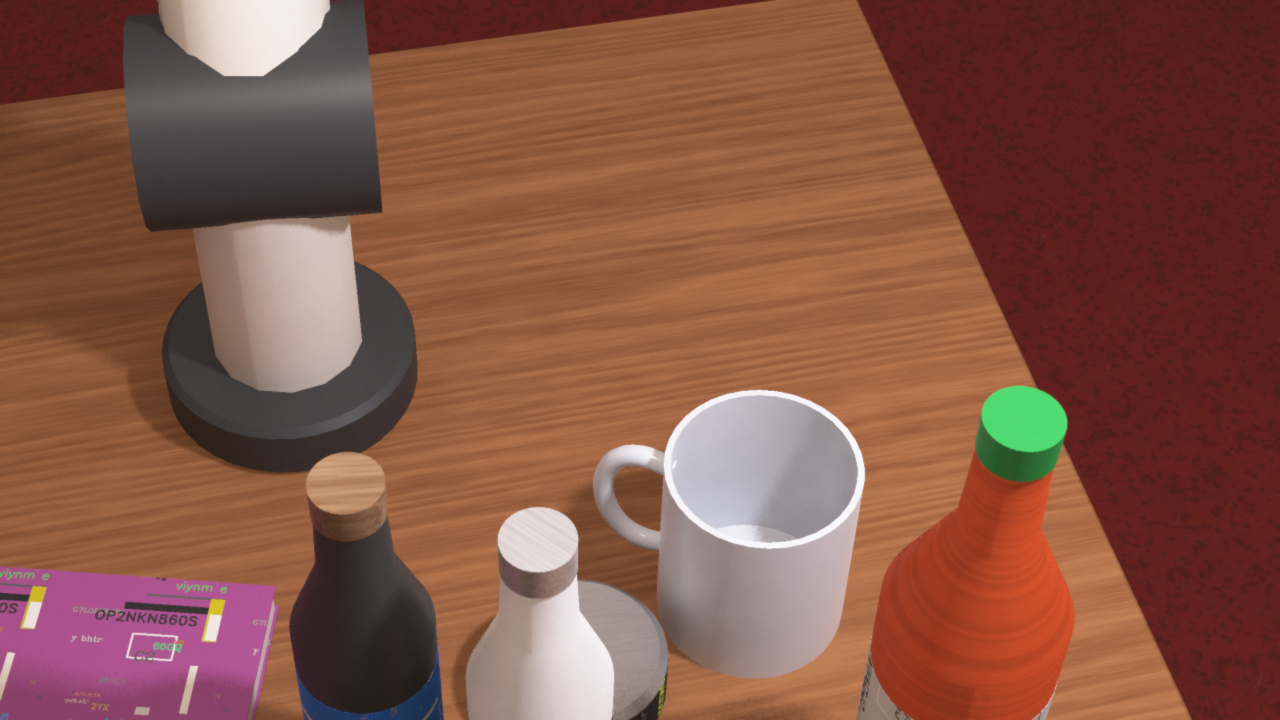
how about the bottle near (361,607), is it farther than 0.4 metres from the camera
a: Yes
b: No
a
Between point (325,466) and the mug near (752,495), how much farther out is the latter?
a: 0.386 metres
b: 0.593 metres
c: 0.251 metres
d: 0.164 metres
c
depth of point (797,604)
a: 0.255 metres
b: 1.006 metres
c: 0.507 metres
b
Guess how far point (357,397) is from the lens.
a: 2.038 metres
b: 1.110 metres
b
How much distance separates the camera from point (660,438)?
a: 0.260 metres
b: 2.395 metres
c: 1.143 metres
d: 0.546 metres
c
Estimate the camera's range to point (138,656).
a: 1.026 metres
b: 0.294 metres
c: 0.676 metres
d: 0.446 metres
a
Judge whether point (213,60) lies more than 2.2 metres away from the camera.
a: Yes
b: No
b
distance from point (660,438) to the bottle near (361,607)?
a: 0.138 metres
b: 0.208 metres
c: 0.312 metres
c
